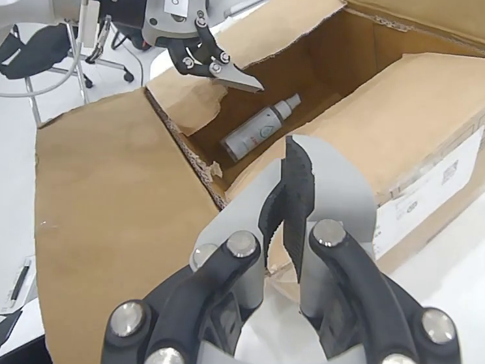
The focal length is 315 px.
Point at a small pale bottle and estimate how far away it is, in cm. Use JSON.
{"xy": [258, 131], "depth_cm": 39.9}
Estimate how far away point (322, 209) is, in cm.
9.4
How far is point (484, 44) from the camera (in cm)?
23.5
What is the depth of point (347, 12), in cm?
33.8
